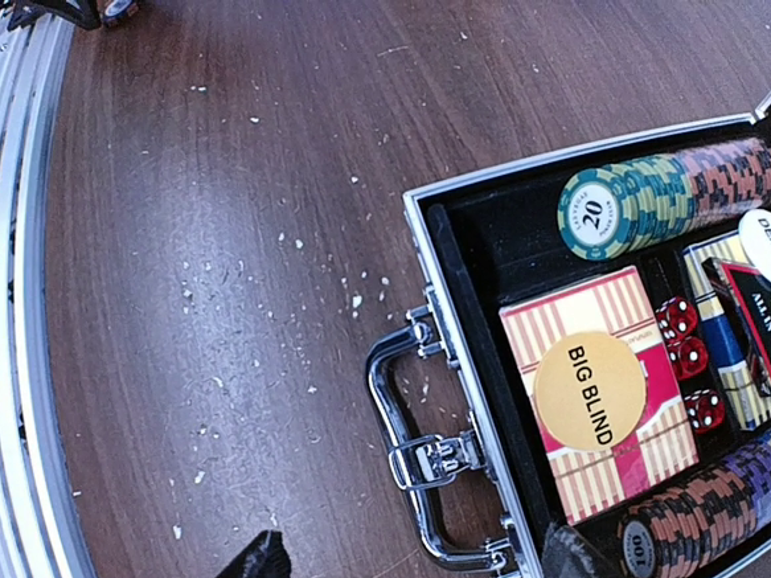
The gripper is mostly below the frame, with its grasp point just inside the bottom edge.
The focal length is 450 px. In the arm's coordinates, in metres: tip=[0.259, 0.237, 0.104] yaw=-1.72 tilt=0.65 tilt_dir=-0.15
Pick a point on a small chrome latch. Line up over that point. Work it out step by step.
Small chrome latch: pixel (429, 462)
Going straight down, the gripper lands at: (418, 495)
Offset right in the image ~ 0.004 m
Offset up in the image ~ 0.015 m
Image right, in the arm's axes = (cos(yaw), sin(yaw)) = (cos(-1.72), sin(-1.72)) = (-0.149, -0.989)
Image up, in the arm's axes = (-sin(yaw), cos(yaw)) = (0.989, -0.149)
Move = offset right * image right + offset up * image up = 0.004 * (-0.149, -0.989) + 0.015 * (0.989, -0.149) = (0.014, -0.006) m
New position = tip + move = (0.259, 0.237) + (0.014, -0.006) = (0.273, 0.231) m
Distance to move = sqrt(0.014**2 + (-0.006)**2) = 0.015 m
Lined up to begin with (within 0.02 m)? 0.015 < 0.02, so yes
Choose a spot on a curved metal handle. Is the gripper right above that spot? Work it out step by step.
Curved metal handle: pixel (406, 340)
Going straight down, the gripper lands at: (418, 495)
Offset right in the image ~ -0.004 m
Offset up in the image ~ 0.062 m
Image right, in the arm's axes = (cos(yaw), sin(yaw)) = (cos(-1.72), sin(-1.72)) = (-0.149, -0.989)
Image up, in the arm's axes = (-sin(yaw), cos(yaw)) = (0.989, -0.149)
Move = offset right * image right + offset up * image up = -0.004 * (-0.149, -0.989) + 0.062 * (0.989, -0.149) = (0.062, -0.005) m
New position = tip + move = (0.259, 0.237) + (0.062, -0.005) = (0.321, 0.232) m
Distance to move = sqrt(0.062**2 + (-0.005)**2) = 0.062 m
Lined up (within 0.02 m)? 0.062 >= 0.02, so no
